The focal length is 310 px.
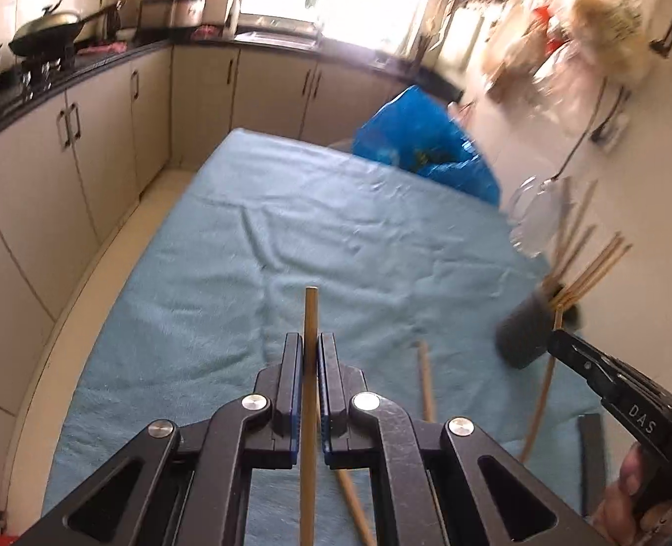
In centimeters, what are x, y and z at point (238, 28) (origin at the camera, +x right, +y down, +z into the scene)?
(-55.9, -149.0, 133.8)

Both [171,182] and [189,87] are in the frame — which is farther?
[171,182]

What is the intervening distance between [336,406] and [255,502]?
6.98 inches

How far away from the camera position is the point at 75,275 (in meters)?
0.836

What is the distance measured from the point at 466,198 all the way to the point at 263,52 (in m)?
1.152

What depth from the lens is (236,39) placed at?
1.056m

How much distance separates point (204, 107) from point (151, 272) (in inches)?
55.03

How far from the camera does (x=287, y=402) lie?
0.078 m

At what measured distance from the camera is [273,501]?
179mm

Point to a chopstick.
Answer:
[309,378]

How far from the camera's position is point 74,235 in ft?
2.567

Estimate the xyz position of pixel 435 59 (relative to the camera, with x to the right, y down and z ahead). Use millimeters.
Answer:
(640, -1286, 1451)

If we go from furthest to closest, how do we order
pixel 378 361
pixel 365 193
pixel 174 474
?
pixel 365 193
pixel 378 361
pixel 174 474

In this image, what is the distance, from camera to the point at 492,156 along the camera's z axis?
976mm

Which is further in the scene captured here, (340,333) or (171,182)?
(171,182)

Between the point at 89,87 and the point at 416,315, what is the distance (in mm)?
1124

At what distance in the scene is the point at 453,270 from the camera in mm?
422

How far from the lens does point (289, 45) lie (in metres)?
1.123
